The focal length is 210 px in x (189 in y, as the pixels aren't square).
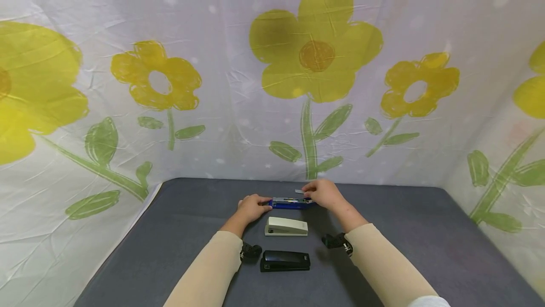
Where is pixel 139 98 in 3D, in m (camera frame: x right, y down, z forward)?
(-0.332, -0.149, 0.496)

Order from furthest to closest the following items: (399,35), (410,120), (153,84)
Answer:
(410,120) > (153,84) > (399,35)

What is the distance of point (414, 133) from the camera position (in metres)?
0.595

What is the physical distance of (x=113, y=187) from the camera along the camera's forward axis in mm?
497

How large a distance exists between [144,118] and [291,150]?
0.415 m

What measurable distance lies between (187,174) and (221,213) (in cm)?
21.3

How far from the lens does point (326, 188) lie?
521 mm

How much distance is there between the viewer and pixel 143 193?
626mm

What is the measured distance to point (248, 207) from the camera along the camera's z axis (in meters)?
0.562

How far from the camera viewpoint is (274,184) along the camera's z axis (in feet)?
2.451

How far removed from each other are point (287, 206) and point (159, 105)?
0.483 metres

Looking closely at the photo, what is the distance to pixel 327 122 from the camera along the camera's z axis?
22.37 inches

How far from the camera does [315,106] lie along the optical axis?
0.525 meters

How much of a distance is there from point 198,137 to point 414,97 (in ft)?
1.956

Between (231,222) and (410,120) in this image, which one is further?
(410,120)

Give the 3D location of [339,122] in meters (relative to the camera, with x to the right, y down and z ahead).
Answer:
(0.173, -0.097, 0.570)

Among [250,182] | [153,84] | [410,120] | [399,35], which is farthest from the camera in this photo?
[250,182]

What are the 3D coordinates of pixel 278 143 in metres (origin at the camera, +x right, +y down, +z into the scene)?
(0.004, -0.033, 0.618)

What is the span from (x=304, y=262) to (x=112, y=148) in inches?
21.81

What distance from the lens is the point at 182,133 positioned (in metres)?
0.596

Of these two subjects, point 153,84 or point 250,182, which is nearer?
point 153,84

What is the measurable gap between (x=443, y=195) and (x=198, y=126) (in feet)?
2.774
